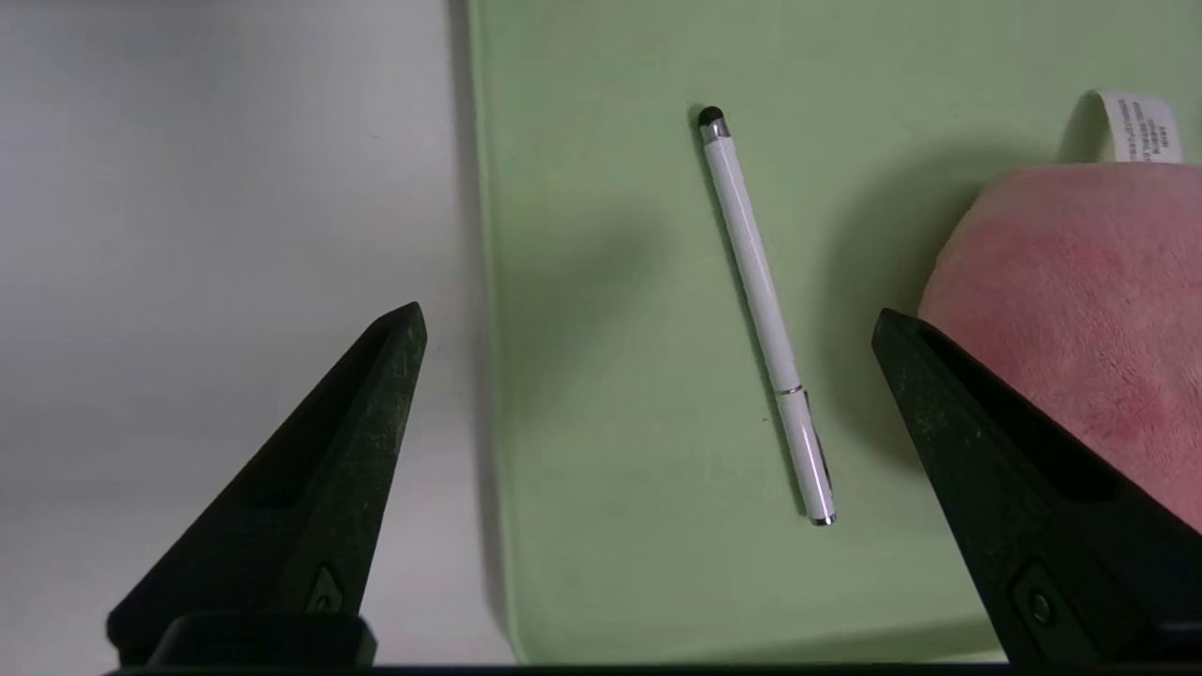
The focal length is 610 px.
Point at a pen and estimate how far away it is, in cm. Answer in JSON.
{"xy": [764, 314], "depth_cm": 19.9}
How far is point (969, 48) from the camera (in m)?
0.21
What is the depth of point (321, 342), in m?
0.18
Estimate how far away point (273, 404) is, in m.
0.18
